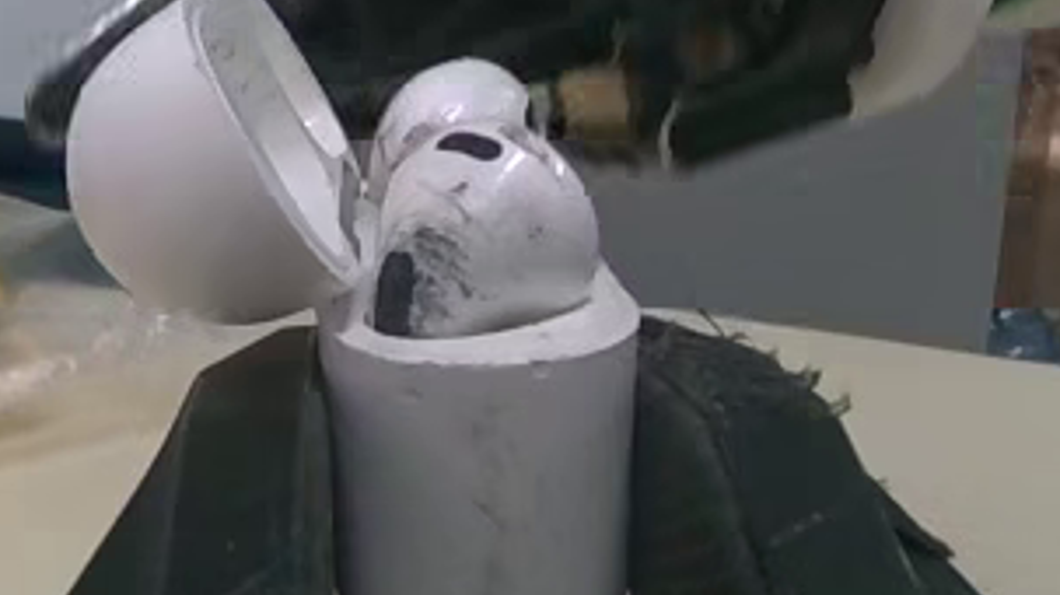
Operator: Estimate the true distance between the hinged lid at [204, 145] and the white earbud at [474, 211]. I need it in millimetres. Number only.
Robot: 17
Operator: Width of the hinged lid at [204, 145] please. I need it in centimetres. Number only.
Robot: 1.9
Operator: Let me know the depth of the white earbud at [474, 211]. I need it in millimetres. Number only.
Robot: 84
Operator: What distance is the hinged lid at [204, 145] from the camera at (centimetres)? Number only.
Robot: 8.6
